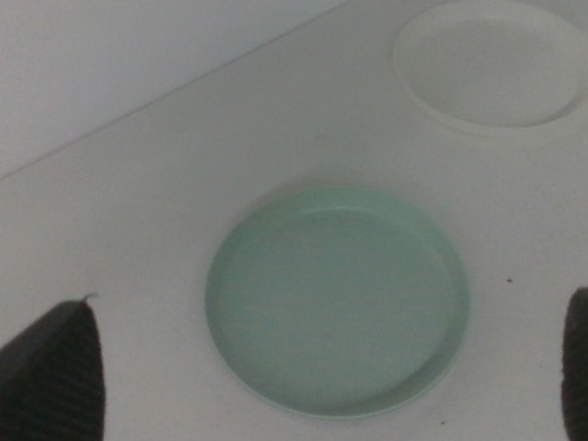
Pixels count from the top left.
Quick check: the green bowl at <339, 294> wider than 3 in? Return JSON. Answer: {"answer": true}
